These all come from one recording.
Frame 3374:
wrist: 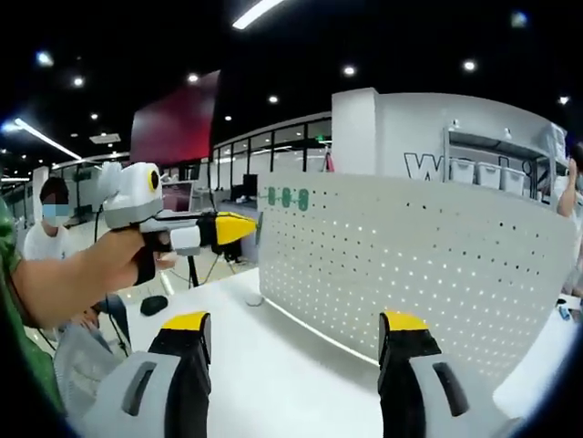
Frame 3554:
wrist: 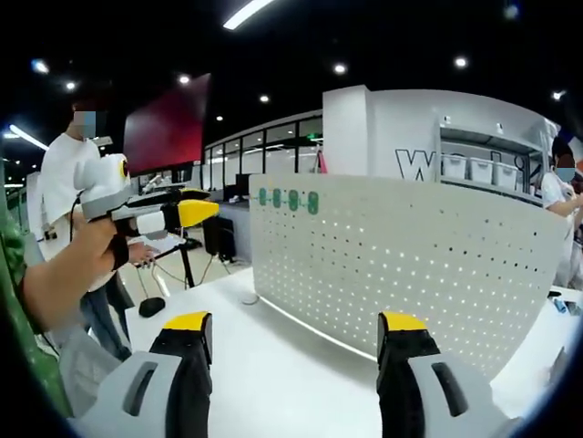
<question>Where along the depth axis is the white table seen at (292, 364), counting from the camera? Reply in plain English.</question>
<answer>It's roughly 33.0 centimetres from the lens.</answer>
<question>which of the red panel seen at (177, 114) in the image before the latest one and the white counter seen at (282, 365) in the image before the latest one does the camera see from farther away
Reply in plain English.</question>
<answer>The red panel, it's more distant.</answer>
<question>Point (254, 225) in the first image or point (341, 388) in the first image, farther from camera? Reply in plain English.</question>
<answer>Point (341, 388) in the first image, it's more distant.</answer>
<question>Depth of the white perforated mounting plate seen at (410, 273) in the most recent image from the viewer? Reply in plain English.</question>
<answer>The camera is 26.1 centimetres from the white perforated mounting plate seen at (410, 273) in the most recent image.</answer>
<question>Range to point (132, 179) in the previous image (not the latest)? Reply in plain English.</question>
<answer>Maybe 14.0 centimetres.</answer>
